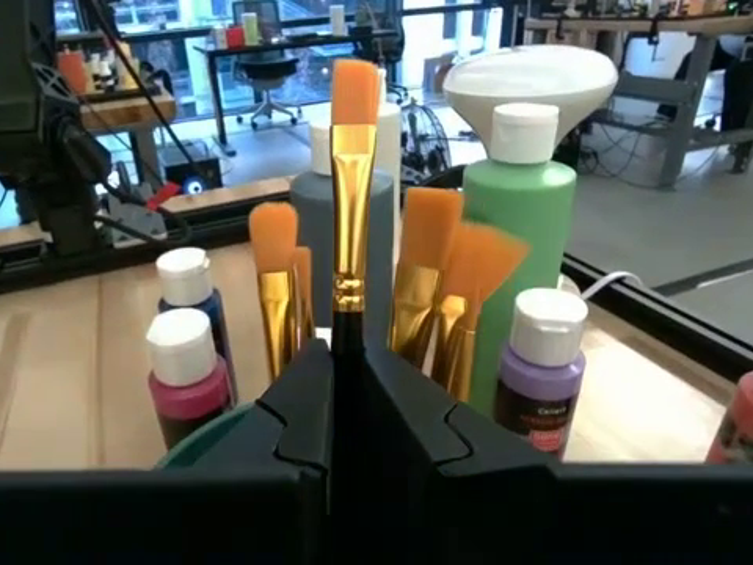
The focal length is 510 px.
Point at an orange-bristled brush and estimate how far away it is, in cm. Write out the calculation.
Location: (355, 72)
Edge pixels: (345, 351), (356, 61)
Size in the image = sqrt((356 - 345)^2 + (351 - 61)^2) = 290 px
Real size ≈ 5.4 cm
Depth = focal length * real size / size in the image = 510 * 5.4 / 290 = 9.5 cm
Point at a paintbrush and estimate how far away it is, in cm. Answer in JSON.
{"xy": [435, 204], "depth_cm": 11.2}
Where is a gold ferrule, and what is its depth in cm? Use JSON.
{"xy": [418, 280], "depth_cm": 11.3}
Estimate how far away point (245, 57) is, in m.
3.977
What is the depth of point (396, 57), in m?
4.389
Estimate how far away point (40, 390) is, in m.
0.333
